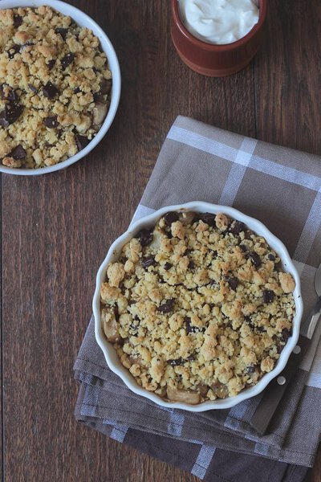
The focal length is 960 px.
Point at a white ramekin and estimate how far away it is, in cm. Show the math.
Pixel: (150, 222)
Opposite edges: (126, 383), (269, 230)
Size in the image = √((269 − 126)² + (383 − 230)²) = 209 px
Physical size ≈ 15.4 cm
Distance = focal length × physical size ÷ size in the image = 960 × 15.4 ÷ 209 = 70.7 cm
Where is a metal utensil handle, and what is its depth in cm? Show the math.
Pixel: (278, 388)
Opposite edges: (255, 429), (306, 338)
Size in the image = √((306 − 255)² + (429 − 338)²) = 104 px
Physical size ≈ 7.9 cm
Distance = focal length × physical size ÷ size in the image = 960 × 7.9 ÷ 104 = 72.9 cm
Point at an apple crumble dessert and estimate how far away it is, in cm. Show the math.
Pixel: (197, 308)
Opposite edges: (100, 293), (291, 320)
Size in the image = √((291 − 100)² + (320 − 293)²) = 193 px
Physical size ≈ 14.1 cm
Distance = focal length × physical size ÷ size in the image = 960 × 14.1 ÷ 193 = 70.1 cm
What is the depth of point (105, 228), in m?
0.78
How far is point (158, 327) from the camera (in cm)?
70.2
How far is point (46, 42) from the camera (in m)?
0.74
